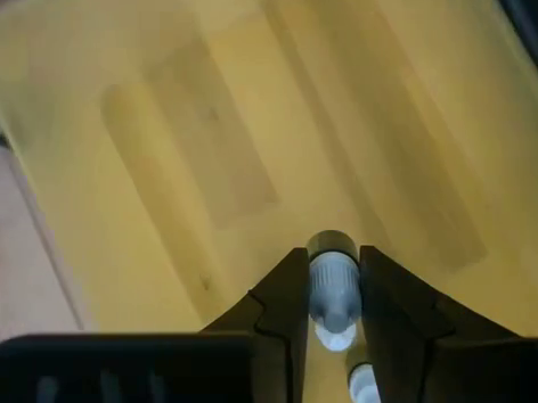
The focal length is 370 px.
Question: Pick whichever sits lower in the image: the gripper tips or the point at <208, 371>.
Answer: The point at <208, 371>.

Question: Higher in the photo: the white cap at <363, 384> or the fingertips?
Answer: The fingertips.

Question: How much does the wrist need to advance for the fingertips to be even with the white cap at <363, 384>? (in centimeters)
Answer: About 2.4 centimeters.

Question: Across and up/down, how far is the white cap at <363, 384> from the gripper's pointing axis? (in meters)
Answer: Right 0.015 meters, down 0.071 meters.

